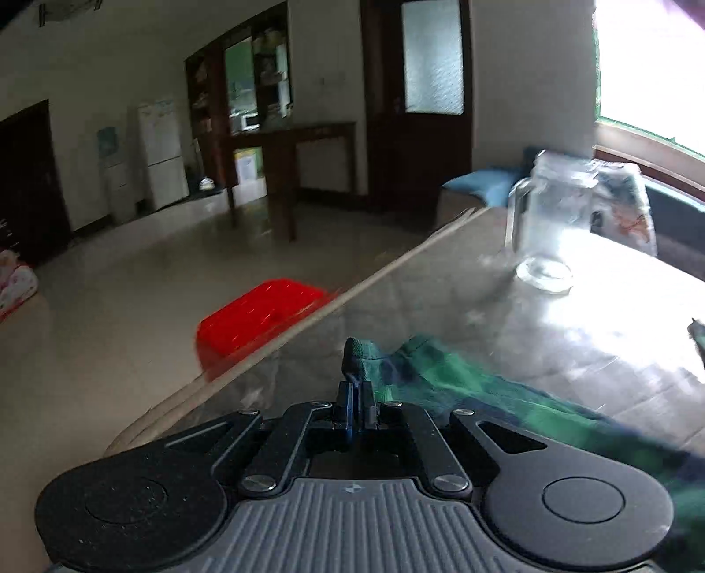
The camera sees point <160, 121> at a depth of 2.99 metres.
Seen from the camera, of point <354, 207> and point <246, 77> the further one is point <246, 77>.
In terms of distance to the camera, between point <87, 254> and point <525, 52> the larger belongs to point <87, 254>.
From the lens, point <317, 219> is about 2.63 metres away.
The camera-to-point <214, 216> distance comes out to 3.02 metres.
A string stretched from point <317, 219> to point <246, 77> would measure 2.73 metres.
